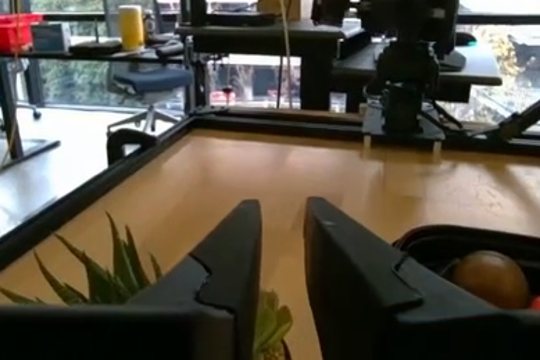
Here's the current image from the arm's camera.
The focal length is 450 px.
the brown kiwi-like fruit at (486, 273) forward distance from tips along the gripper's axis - 18 centimeters
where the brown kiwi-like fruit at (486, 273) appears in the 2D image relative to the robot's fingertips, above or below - below
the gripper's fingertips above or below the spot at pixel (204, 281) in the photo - above
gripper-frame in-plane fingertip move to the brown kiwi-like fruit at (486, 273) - 17 centimeters to the right; 15 centimeters down
